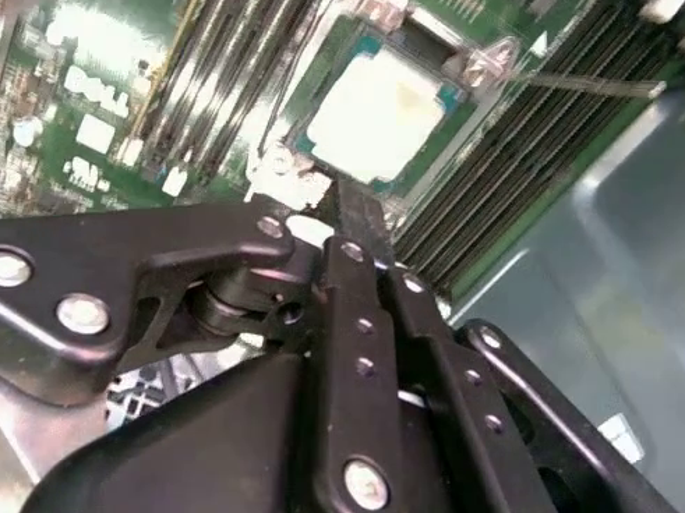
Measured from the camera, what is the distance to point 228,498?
0.198 ft

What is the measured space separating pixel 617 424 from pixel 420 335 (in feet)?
0.351

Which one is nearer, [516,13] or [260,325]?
[260,325]

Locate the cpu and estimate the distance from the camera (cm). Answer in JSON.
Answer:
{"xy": [375, 115], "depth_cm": 21.7}

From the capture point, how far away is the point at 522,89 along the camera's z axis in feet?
0.728

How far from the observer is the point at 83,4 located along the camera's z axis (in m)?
0.197

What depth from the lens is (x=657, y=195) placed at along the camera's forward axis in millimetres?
210

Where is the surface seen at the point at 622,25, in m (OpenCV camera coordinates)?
(0.102, -0.084, 0.207)

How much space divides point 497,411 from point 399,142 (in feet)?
0.496

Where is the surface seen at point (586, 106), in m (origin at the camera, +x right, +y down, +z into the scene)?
(0.097, -0.060, 0.226)

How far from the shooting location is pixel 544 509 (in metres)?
0.074

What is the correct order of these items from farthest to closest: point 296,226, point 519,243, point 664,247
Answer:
1. point 519,243
2. point 664,247
3. point 296,226

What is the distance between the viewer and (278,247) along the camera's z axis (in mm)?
109

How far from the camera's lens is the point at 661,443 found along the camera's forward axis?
0.163m

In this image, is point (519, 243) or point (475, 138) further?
point (519, 243)

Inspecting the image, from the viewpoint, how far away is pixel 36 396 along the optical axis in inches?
2.62
